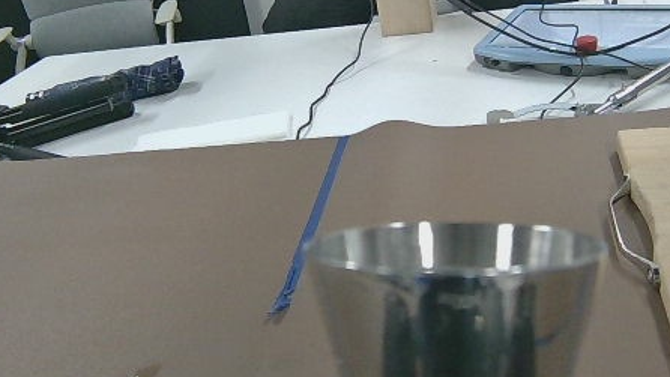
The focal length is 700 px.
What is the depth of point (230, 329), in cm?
43.3
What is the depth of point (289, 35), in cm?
133.6
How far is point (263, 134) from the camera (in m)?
0.929
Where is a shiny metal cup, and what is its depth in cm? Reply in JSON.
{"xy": [499, 349], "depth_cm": 19.9}
